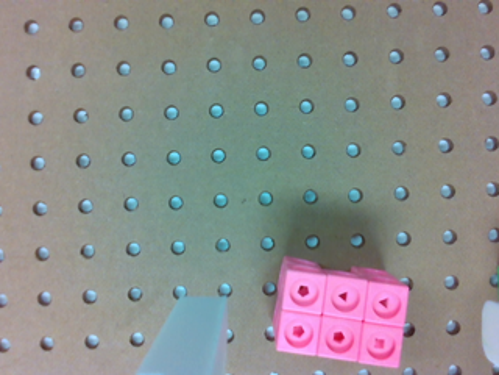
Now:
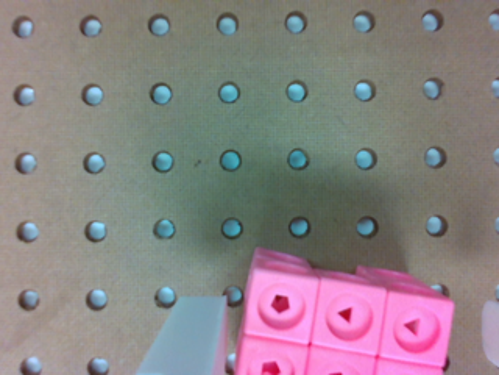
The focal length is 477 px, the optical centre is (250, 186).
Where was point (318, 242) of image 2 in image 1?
[325, 252]
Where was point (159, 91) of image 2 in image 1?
[217, 153]
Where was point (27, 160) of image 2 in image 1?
[131, 201]
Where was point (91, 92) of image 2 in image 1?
[172, 155]
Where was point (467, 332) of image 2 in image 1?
[426, 309]
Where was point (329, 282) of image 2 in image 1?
[333, 276]
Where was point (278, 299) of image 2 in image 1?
[301, 288]
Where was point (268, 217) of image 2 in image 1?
[292, 236]
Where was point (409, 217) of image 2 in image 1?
[385, 233]
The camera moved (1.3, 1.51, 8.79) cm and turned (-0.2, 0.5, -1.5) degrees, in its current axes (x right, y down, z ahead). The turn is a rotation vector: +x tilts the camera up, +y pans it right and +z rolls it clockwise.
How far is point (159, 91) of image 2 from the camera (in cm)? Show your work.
In image 1: (217, 153)
Lens distortion: small
Corrected for the turn = (217, 153) rotated by (0.2, -0.5, 1.5) degrees = (214, 150)
Disparity in y = 150 − 91 = 59 px
Pixels from centre = 150 − 186 = -36 px
Depth = (focal length × move down − pixels from centre × move ahead) ÷ disparity = (477 × 1.51 − (-36) × 8.79) ÷ 59 = (720.27 − (-316.44)) ÷ 59 = 1036.71 ÷ 59 = 17.6 cm
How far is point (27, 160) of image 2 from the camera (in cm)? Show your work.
In image 1: (131, 201)
Lens distortion: small
Corrected for the turn = (131, 201) rotated by (0.2, -0.5, 1.5) degrees = (126, 196)
Disparity in x = 126 − 27 = 99 px
Pixels from centre = 126 − 250 = -124 px
Depth = (focal length × move right − pixels from centre × move ahead) ÷ disparity = (477 × 1.3 − (-124) × 8.79) ÷ 99 = (620.1 − (-1089.96)) ÷ 99 = 1710.06 ÷ 99 = 17.3 cm
